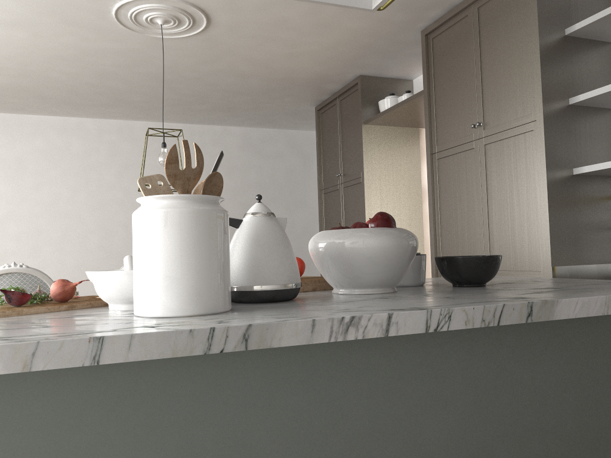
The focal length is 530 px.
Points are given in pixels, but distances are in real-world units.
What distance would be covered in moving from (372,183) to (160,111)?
2.46 metres

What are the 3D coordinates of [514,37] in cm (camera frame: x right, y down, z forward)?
(116, -106, 294)

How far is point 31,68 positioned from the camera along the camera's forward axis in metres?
4.22

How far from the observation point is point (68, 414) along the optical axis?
76 cm

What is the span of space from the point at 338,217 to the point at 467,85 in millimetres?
2119

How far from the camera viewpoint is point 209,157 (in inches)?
244

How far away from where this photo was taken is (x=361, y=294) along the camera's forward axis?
4.06ft

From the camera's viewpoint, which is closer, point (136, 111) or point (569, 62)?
point (569, 62)

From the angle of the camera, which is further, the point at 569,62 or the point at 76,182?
the point at 76,182

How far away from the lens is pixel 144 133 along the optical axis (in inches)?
234

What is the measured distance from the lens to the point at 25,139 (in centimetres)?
550

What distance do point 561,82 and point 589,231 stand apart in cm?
79

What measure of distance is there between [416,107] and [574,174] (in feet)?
5.19

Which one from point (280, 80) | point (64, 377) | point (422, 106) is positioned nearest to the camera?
point (64, 377)

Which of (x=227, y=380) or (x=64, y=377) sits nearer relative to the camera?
(x=64, y=377)

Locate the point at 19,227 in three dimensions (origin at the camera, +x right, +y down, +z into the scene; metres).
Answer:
(-2.94, -0.02, 5.44)

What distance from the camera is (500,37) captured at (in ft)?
9.97

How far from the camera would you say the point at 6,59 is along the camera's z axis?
4012 mm

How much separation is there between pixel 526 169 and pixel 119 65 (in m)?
3.16

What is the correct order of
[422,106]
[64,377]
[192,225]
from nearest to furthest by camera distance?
[64,377]
[192,225]
[422,106]

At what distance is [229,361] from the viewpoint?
2.78 ft

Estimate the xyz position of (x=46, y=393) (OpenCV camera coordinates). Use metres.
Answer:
(-0.37, 0.23, 0.75)

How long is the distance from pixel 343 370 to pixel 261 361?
15 centimetres
